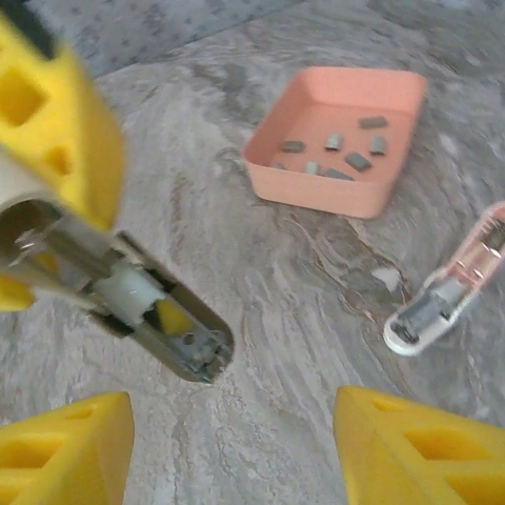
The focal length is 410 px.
The staples: how far in front of the fingers, along the direction the hand points? Measure in inches. Digits only.
13.6
The tray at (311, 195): how far in front of the fingers, along the direction the hand points? Measure in inches. Digits only.
10.2
Where does the staples sit laterally compared with the fingertips? Measure in inches.
right: 4.2
How far is the tray displaced sideways from the gripper fingers? Measure in inches.
right: 2.7
